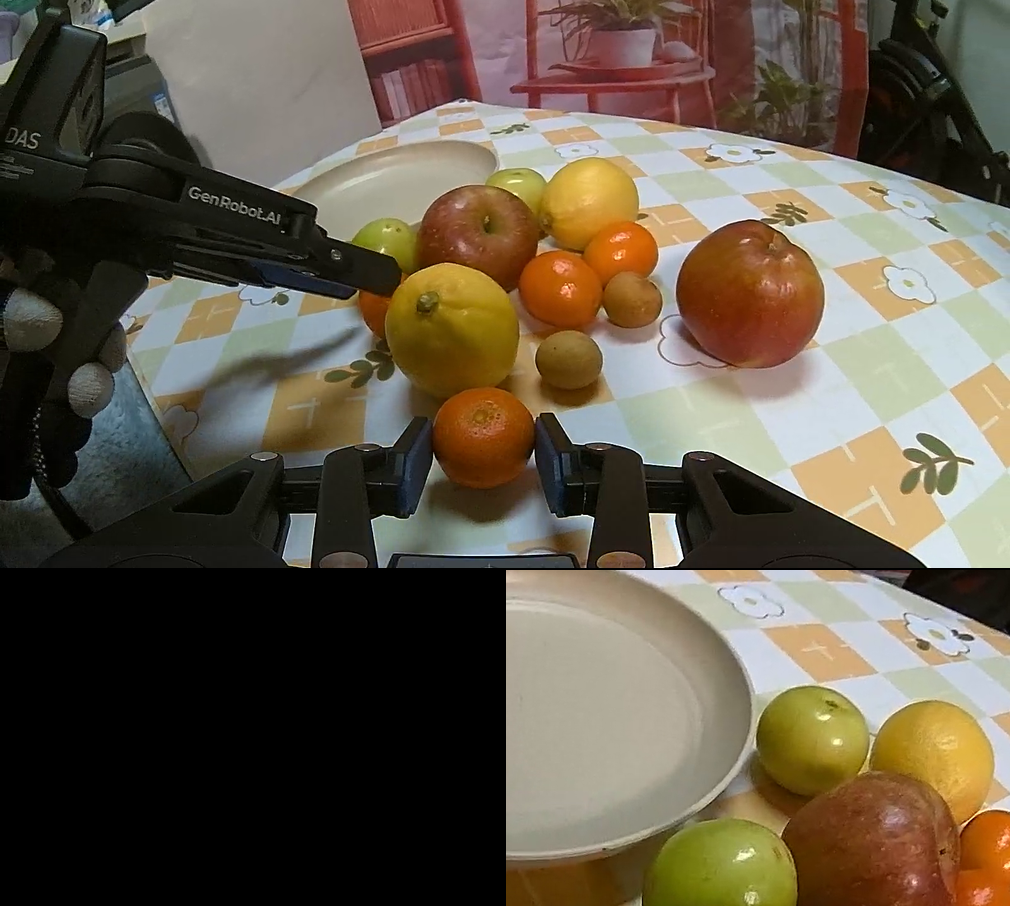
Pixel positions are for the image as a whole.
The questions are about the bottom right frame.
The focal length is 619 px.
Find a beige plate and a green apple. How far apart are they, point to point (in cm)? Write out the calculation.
Beige plate: at (518, 699), depth ≈ 23.8 cm
Green apple: at (721, 899), depth ≈ 17.0 cm
Gap in the image plane ≈ 12.1 cm
Depth gap = 23.8 − 17.0 = 6.8 cm
Straight-line distance = √(gap in the image plane² + depth gap²) = √(12.1² + 6.8²) = 13.9 cm
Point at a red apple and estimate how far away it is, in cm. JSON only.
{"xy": [872, 860], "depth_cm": 18.5}
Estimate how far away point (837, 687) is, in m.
0.344
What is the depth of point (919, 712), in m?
0.260
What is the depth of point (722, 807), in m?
0.249
